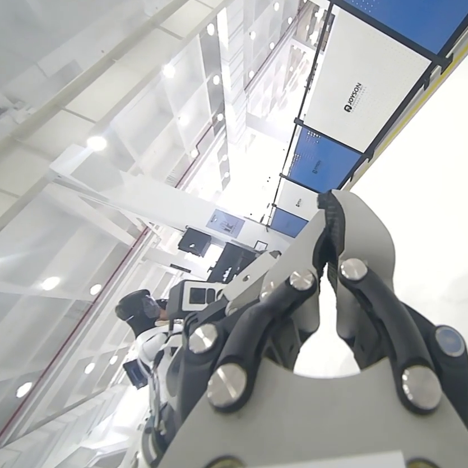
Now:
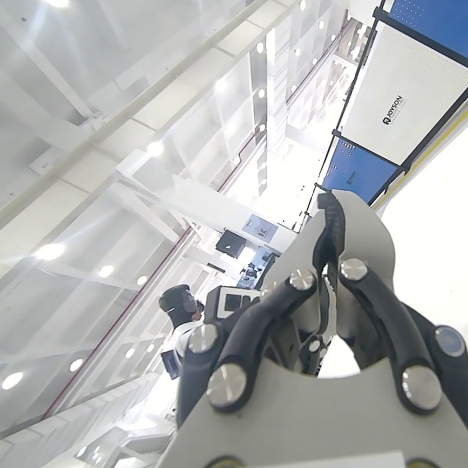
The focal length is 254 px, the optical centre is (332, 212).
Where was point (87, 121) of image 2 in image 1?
[6, 113]
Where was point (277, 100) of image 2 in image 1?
[234, 86]
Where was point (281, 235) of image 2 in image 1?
[248, 229]
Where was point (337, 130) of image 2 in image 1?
[299, 118]
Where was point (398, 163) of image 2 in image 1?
[362, 151]
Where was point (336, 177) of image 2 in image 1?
[301, 167]
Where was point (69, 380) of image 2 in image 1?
[17, 408]
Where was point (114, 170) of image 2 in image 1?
[48, 169]
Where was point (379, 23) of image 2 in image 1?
[335, 7]
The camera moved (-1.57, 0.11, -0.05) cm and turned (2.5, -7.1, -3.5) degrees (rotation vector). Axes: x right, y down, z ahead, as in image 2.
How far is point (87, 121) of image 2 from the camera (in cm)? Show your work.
Same point in image 1: (6, 113)
Lens distortion: too large to triangulate
Depth by eye ≈ 549.1 cm
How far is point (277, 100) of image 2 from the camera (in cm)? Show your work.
Same point in image 1: (234, 86)
Lens distortion: small
With the camera's turn undone = (234, 86) rotated by (-2.5, 7.1, 3.5) degrees = (277, 99)
Shift in y = 99 − 100 = -1 px, too small to triangulate
Depth by eye ≈ 857.0 cm
